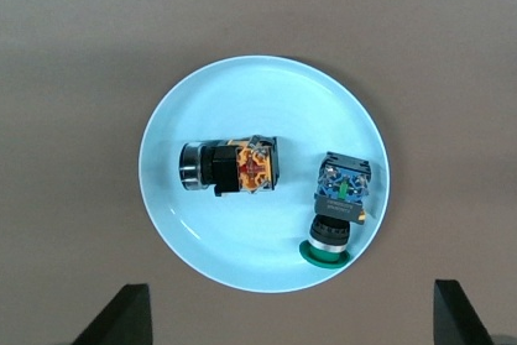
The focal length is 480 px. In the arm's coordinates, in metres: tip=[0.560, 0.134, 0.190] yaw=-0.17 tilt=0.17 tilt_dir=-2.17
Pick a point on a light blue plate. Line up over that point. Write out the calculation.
Light blue plate: pixel (240, 240)
Going straight down, the gripper lands at: (330, 129)
Offset right in the picture ≈ -0.074 m
Offset up in the picture ≈ -0.092 m
Picture right, in the arm's axes = (cos(yaw), sin(yaw)) = (cos(-0.17), sin(-0.17)) = (0.986, -0.169)
Picture up, in the arm's axes = (-sin(yaw), cos(yaw)) = (0.169, 0.986)
Move = offset right × picture right + offset up × picture up = -0.074 × (0.986, -0.169) + (-0.092) × (0.169, 0.986) = (-0.089, -0.078) m
Target = tip + move = (0.560, 0.134) + (-0.089, -0.078) = (0.471, 0.056) m
Length of the move = √((-0.089)² + (-0.078)²) = 0.118 m
Lined up before the move (within 0.02 m)? 0.118 ≥ 0.02, so no
